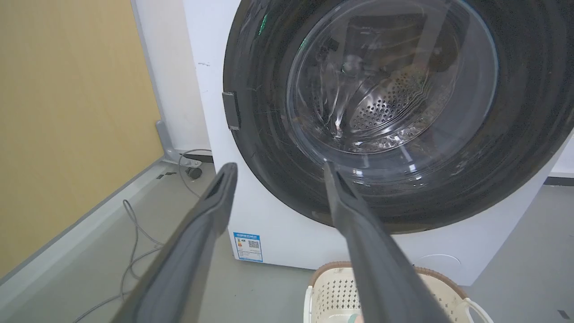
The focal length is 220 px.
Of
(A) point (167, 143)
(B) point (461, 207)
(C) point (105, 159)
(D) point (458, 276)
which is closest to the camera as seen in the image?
(B) point (461, 207)

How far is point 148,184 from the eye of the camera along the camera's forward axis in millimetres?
981

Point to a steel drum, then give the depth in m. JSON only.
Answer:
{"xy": [390, 103], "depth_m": 0.380}

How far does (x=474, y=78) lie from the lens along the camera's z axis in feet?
1.033

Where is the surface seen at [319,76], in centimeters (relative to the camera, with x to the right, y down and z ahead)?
(5.9, -13.4, 36.7)

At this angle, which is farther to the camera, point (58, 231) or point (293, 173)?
point (58, 231)

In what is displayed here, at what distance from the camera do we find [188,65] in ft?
2.879

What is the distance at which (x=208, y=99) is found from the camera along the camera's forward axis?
37.9 cm

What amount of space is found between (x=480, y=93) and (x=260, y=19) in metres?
0.339

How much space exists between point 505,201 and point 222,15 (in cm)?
57.5

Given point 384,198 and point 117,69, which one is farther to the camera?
point 117,69

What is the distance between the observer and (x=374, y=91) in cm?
37.5

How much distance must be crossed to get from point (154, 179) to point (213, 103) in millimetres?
822

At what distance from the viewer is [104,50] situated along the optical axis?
71.5 centimetres

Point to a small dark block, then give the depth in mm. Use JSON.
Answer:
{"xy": [231, 110], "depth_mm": 345}

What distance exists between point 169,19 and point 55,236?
0.816 metres

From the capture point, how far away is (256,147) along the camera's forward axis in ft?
1.239

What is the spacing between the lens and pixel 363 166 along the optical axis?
430 mm

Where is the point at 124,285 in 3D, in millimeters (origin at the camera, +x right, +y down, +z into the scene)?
(-436, 355, 577)
